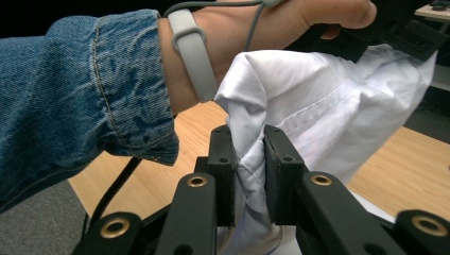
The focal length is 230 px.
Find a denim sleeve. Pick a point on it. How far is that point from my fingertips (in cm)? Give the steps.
Where the fingertips would meet: at (242, 145), depth ≈ 11.2 cm
Denim sleeve: at (85, 106), depth ≈ 13.6 cm
Ahead = object depth - fingertip depth = 13.6 - 11.2 = 2.4 cm
Right of the fingertips ≈ -9.2 cm
Down from the fingertips ≈ -2.1 cm
Distance = √(ahead² + right² + down²) = √(2.4² + (-9.2)² + (-2.1)²) = 9.7 cm
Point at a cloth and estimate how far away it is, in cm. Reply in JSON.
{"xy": [277, 84], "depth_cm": 11.7}
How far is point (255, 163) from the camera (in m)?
0.094
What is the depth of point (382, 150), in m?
0.459
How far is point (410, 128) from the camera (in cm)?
164.5
